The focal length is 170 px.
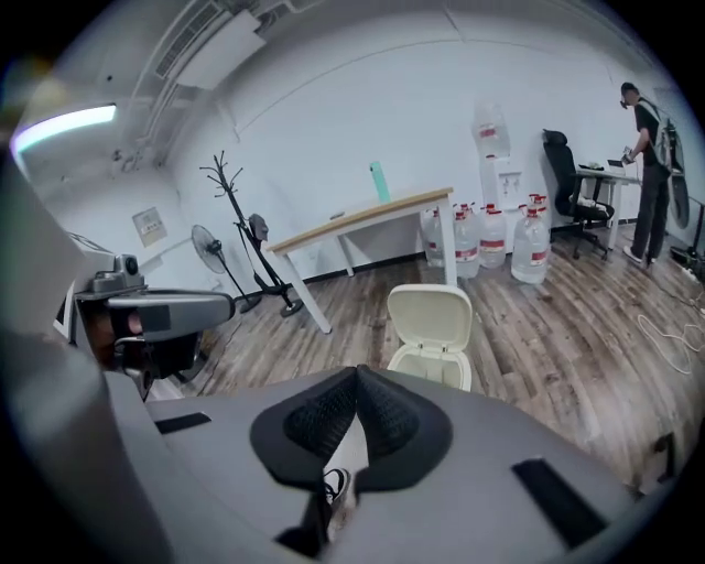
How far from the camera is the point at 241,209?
213.0 cm

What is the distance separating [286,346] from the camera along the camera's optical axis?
1.455 metres

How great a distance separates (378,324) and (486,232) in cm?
125.6

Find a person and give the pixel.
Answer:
(649,166)

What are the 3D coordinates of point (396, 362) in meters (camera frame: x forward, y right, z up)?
(0.499, 0.135, -0.240)

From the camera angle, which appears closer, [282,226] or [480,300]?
[480,300]

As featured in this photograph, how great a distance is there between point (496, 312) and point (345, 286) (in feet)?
5.134

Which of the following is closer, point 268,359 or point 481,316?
point 481,316

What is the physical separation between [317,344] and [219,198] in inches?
108.65

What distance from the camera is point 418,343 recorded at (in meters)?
0.492

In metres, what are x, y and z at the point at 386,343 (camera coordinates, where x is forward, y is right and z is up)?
(1.124, 0.227, -0.387)

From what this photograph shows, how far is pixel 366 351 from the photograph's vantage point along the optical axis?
1119 millimetres

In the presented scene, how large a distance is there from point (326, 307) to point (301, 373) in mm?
790

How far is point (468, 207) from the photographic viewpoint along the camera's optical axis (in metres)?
1.351

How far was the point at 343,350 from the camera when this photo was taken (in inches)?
47.11

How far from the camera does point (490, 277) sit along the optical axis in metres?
1.258

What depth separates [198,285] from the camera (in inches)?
118.24

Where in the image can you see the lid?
(430,315)

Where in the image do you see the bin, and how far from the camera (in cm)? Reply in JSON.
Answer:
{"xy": [434, 364], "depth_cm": 46.1}

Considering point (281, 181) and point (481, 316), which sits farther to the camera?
point (281, 181)
